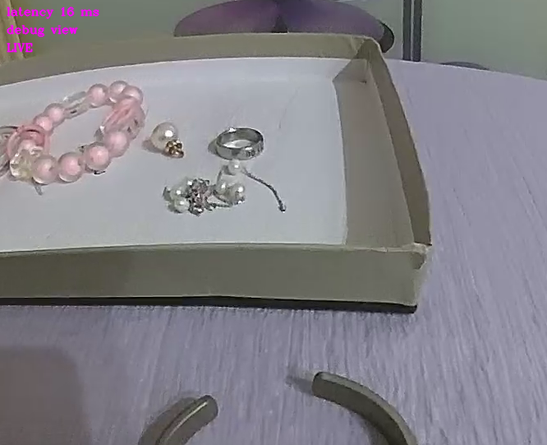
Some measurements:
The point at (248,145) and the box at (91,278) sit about 110 mm from each other.
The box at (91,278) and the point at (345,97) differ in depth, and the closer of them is the box at (91,278).
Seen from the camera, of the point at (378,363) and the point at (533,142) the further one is the point at (533,142).
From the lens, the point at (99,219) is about 198 mm away.
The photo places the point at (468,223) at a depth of 192 mm.
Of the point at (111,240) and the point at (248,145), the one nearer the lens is the point at (111,240).
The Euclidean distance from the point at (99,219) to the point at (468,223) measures 147 mm.
